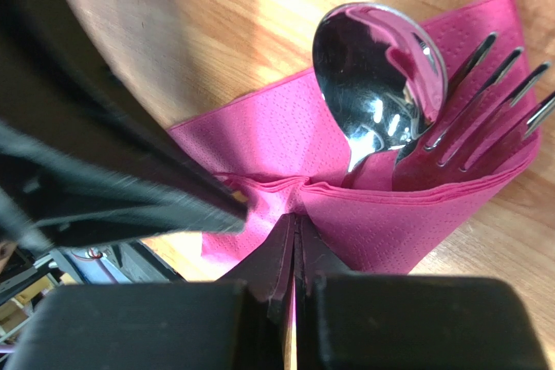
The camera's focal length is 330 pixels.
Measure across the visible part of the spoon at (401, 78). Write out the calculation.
Real size ~ 3.4 cm
Opposite edges: (324, 99), (444, 67)
Size in pixels = sqrt((444 - 324)**2 + (99 - 67)**2) = 124 px
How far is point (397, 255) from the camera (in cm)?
11.3
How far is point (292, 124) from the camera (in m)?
0.121
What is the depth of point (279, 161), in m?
0.136
